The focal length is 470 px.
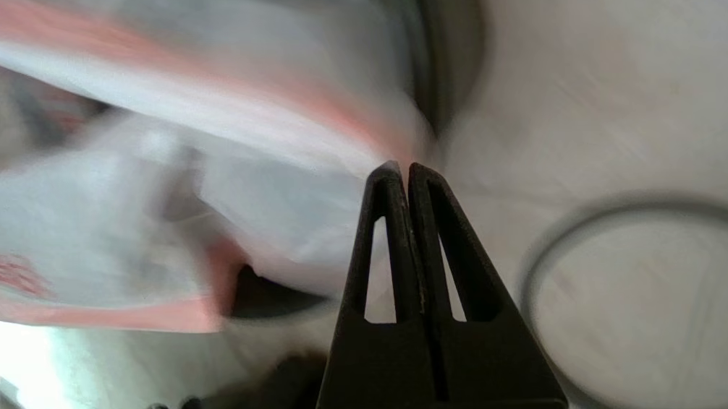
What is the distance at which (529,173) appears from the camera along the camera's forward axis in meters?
0.400

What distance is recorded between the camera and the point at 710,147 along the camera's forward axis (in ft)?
1.105

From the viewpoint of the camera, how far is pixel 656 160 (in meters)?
0.356

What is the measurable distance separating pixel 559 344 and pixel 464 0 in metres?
0.350

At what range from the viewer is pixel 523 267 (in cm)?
44.2

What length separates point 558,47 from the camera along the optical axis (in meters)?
0.349

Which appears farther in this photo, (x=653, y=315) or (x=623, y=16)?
(x=653, y=315)

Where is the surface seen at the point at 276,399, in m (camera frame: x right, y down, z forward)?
(-0.106, 0.233, 0.554)

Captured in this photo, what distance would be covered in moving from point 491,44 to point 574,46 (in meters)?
0.063

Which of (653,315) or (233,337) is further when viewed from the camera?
(233,337)

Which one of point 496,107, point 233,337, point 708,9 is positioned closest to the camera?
point 708,9

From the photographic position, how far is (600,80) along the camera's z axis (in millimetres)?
347

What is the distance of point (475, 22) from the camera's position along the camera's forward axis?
14.52 inches

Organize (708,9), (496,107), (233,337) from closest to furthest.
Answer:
(708,9), (496,107), (233,337)

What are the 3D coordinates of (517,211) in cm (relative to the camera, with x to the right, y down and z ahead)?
(13.9, 0.6, 42.0)

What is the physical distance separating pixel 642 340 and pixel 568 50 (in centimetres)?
28.6

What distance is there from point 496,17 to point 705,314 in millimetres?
318

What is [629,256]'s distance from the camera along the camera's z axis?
1.343ft

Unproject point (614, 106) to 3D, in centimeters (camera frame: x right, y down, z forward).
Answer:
(19.3, -7.6, 35.1)

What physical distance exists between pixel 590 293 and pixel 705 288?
0.092 m

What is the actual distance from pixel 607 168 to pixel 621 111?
4.8 centimetres

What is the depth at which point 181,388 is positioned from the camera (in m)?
0.821

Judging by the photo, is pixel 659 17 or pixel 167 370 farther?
pixel 167 370
